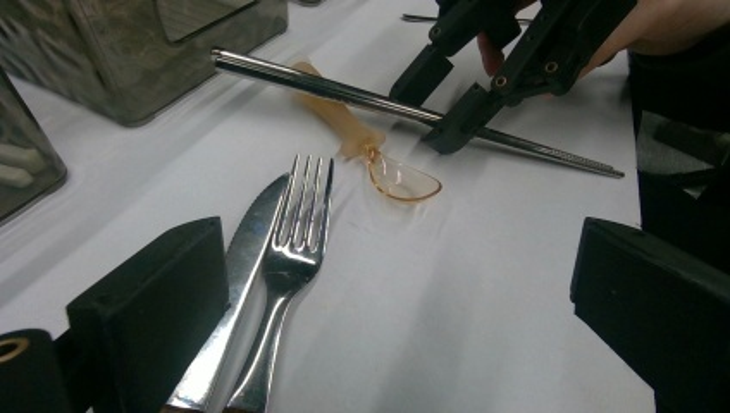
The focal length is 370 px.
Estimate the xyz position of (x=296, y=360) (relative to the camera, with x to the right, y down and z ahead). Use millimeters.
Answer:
(-23, 54, 130)

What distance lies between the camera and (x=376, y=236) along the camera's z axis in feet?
0.553

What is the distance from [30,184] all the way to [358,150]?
14.6 cm

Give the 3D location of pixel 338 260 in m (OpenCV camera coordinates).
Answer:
(-0.011, 0.023, 0.158)

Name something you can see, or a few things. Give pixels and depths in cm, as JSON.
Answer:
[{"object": "fork", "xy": [298, 233], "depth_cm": 16.3}, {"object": "knife", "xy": [248, 241], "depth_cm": 15.7}]

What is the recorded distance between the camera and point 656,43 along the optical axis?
0.226 metres

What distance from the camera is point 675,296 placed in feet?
0.207

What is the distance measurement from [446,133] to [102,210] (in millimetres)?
165

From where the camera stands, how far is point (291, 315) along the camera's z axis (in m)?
0.140

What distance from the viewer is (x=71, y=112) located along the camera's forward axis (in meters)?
0.197

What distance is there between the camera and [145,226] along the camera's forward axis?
0.519 ft

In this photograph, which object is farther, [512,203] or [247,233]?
[512,203]

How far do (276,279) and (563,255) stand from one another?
0.431ft

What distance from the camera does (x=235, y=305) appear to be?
0.452ft

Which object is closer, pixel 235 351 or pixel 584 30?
pixel 235 351

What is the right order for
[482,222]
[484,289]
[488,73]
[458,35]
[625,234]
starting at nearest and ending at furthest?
[625,234], [484,289], [482,222], [458,35], [488,73]

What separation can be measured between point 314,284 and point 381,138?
0.093 meters

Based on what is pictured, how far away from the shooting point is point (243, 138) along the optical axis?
0.200m
